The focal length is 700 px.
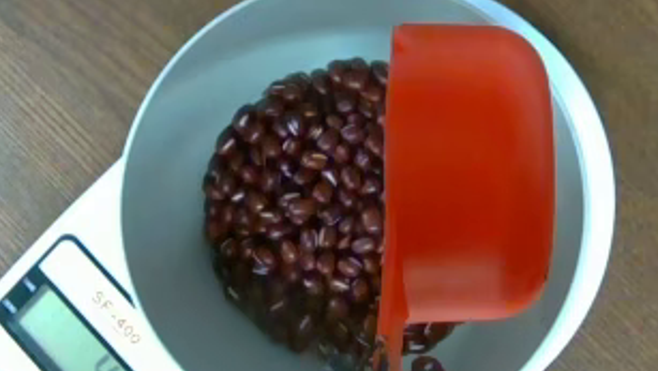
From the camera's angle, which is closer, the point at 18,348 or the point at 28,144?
the point at 18,348

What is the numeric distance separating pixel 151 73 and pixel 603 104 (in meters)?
0.175

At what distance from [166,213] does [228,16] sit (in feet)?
0.191

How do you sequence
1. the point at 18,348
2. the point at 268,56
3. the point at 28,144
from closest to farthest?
the point at 268,56
the point at 18,348
the point at 28,144

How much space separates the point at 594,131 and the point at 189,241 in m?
0.130

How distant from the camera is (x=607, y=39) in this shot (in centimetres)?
25.7

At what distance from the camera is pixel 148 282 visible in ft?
0.617

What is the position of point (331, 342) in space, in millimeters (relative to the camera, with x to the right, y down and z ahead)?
(1, 46, 211)

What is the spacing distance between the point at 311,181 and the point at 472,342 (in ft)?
0.219

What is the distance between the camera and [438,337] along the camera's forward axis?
21.2cm

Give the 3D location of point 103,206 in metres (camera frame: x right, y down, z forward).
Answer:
(-0.077, 0.007, 0.251)

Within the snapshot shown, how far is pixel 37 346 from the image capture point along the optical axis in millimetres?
256

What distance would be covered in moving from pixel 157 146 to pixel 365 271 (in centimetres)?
7.0

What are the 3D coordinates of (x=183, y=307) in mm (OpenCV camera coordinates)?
(-39, 33, 195)

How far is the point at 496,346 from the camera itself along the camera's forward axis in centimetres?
18.9

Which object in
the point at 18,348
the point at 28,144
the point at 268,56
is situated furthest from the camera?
the point at 28,144

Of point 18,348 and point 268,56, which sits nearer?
point 268,56

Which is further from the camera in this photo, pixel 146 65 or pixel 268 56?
pixel 146 65

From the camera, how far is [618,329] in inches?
9.84

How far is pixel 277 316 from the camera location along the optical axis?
21.3 centimetres

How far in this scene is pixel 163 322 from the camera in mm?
186

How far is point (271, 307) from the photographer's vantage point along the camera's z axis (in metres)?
0.212

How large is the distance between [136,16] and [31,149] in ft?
0.214
